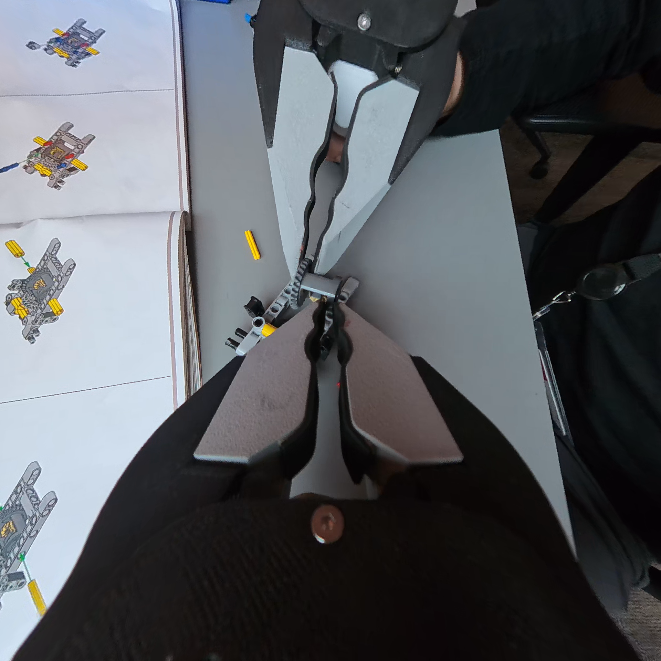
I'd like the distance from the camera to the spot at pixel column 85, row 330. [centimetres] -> 16.7 centimetres
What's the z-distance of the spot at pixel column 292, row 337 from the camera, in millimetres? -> 105 millimetres
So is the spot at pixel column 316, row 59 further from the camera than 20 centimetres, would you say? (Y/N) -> N
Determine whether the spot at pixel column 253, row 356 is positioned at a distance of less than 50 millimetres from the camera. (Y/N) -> N
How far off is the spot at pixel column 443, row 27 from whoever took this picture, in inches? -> 4.7 inches
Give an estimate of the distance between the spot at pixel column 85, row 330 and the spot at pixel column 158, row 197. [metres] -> 0.107 metres
